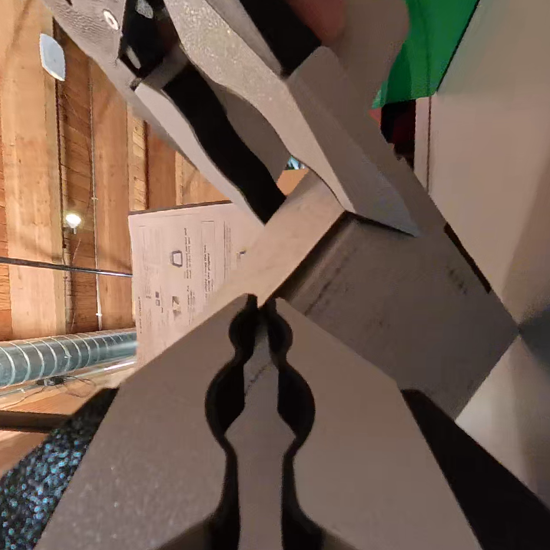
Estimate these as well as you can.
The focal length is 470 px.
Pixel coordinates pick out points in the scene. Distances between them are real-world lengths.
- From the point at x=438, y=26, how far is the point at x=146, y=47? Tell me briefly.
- About 26.0 cm, straight-line.
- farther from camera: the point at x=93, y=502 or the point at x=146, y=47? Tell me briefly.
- The point at x=146, y=47 sits farther back.
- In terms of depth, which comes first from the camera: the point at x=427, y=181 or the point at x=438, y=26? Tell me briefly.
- The nearer one is the point at x=438, y=26.
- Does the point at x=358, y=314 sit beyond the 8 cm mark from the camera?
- Yep.
